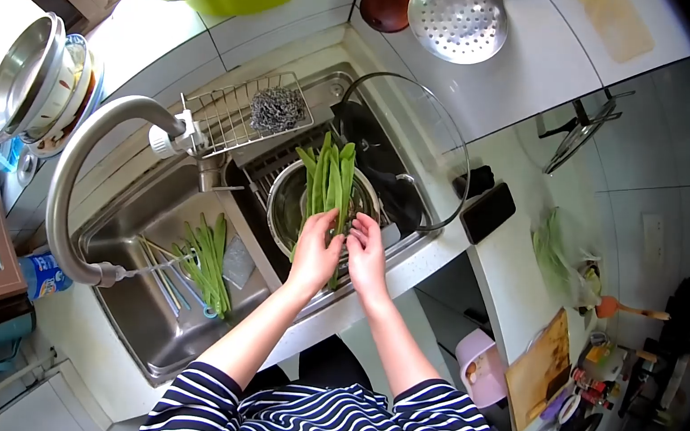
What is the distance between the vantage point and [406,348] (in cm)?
33.8

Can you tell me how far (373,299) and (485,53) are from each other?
34.0 cm

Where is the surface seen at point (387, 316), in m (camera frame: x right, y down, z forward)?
(0.060, 0.136, 0.356)

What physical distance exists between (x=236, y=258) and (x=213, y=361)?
1.370 ft

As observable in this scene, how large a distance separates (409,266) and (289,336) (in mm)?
272

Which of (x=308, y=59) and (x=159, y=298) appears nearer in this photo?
(x=308, y=59)

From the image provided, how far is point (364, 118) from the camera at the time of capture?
1.798ft

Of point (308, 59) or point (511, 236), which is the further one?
point (511, 236)

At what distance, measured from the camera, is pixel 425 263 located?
21.24 inches

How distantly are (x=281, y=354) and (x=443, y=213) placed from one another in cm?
43.3

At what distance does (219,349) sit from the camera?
278mm

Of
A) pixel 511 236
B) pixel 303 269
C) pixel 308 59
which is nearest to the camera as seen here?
pixel 303 269

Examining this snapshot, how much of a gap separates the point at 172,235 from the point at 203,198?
0.140 m

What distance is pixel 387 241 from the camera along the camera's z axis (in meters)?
0.569

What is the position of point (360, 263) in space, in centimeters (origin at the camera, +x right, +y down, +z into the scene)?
(2.2, 6.7, 38.6)

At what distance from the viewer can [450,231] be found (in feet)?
1.784

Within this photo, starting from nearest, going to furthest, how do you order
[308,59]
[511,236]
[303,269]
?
[303,269]
[308,59]
[511,236]

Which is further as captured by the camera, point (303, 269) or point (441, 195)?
point (441, 195)

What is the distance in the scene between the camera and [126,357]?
15.80 inches

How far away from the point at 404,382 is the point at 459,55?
423 millimetres

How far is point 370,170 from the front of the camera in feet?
1.626

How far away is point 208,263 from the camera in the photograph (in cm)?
64.8

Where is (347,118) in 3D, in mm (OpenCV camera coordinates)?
(9, -206, 562)
